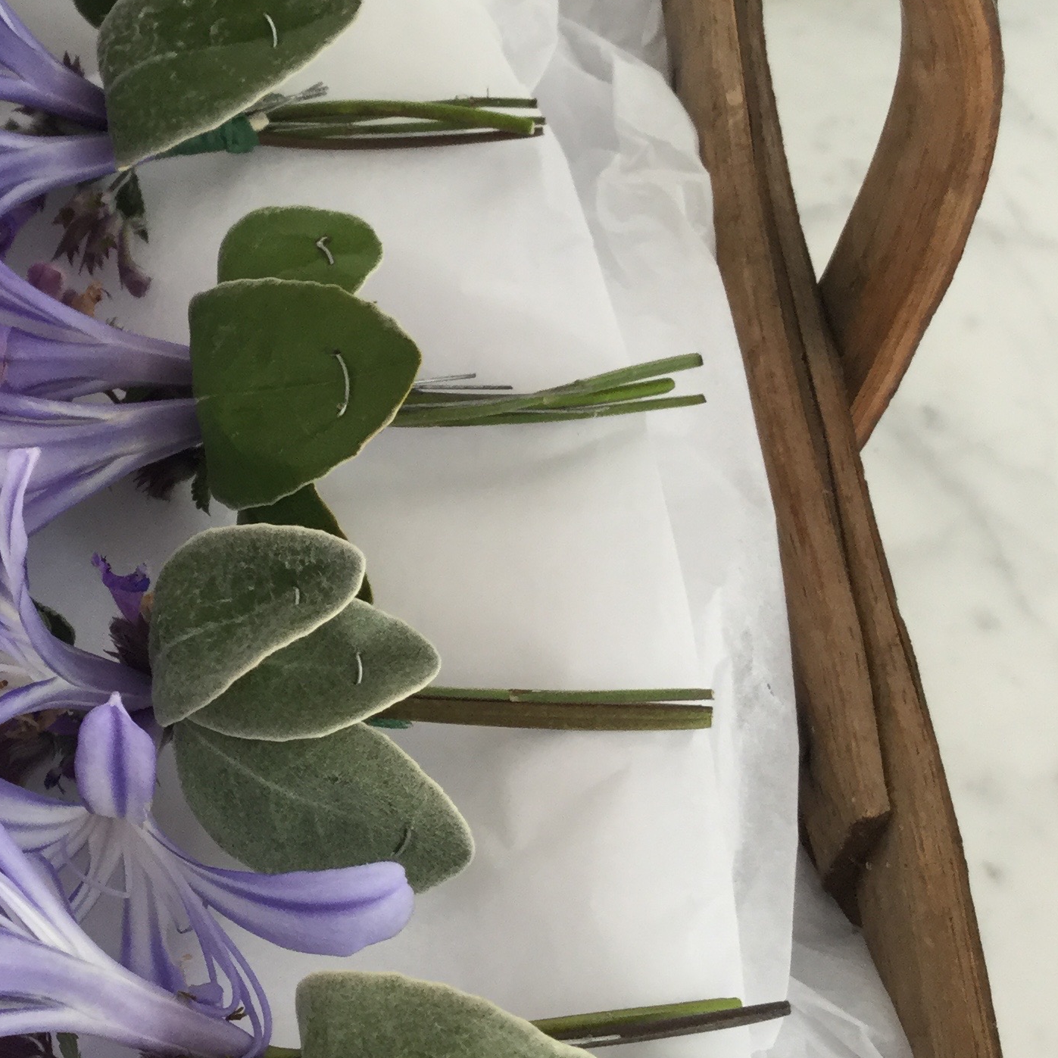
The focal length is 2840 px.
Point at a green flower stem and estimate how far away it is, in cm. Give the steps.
Pixel: (558, 710)
Opposite edges: (388, 710), (711, 713)
Apparent size = sqrt((711 - 388)**2 + (713 - 710)**2) = 323 px
Physical size ~ 4.6 cm
Depth = focal length * physical size / apparent size = 2840 * 4.6 / 323 = 40.4 cm
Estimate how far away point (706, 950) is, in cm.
39.3
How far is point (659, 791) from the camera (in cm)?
40.0
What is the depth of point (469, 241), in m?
0.439
